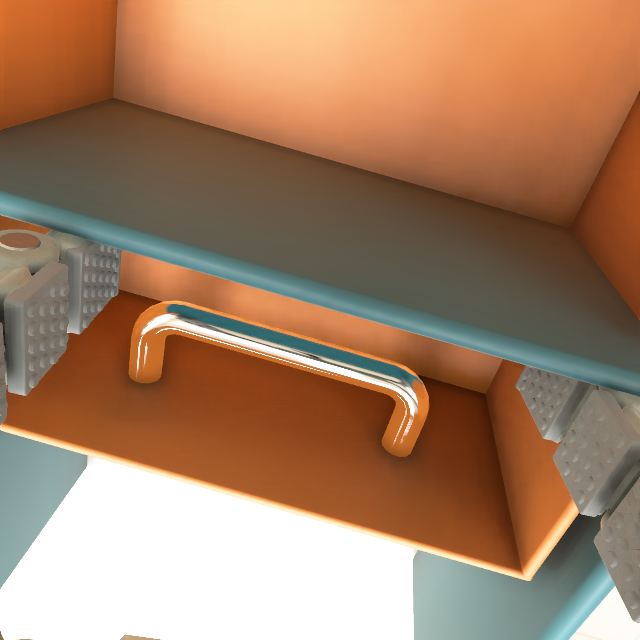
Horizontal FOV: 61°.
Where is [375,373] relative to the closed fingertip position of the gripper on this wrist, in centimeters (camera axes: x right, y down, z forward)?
(1.6, 2.2, 3.9)

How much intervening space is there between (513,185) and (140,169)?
135mm

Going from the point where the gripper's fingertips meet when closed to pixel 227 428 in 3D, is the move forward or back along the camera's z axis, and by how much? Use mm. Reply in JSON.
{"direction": "forward", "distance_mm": 46}

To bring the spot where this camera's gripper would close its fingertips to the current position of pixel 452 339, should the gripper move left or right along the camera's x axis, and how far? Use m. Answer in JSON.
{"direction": "right", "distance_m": 0.026}

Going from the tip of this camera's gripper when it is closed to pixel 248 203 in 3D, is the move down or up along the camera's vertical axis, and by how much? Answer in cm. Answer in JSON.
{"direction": "up", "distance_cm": 2.9}

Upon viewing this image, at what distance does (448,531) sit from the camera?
180 millimetres

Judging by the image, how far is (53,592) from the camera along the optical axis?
407mm

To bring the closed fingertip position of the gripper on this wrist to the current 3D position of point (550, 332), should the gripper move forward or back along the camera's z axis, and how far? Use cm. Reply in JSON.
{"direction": "back", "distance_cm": 2.2}

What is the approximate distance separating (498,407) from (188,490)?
7.75 inches

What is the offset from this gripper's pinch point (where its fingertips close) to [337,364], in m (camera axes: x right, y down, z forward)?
(0.003, 0.019, 0.039)

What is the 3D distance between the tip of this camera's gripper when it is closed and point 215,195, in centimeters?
4.5

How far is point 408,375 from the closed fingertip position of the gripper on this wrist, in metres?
0.054

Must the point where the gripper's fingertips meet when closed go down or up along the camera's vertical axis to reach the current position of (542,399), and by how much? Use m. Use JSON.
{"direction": "down", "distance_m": 0.024}

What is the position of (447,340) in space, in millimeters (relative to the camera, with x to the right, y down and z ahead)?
(28, 5, 122)

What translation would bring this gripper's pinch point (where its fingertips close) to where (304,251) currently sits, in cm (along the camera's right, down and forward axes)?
(-0.7, -1.3, -1.6)

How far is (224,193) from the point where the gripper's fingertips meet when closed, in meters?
0.044

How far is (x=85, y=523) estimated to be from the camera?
362 mm

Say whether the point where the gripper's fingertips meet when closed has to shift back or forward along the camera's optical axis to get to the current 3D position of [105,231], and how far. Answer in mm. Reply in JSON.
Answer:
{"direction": "back", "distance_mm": 29}

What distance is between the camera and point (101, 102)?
0.664 ft

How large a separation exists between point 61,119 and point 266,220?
83 millimetres
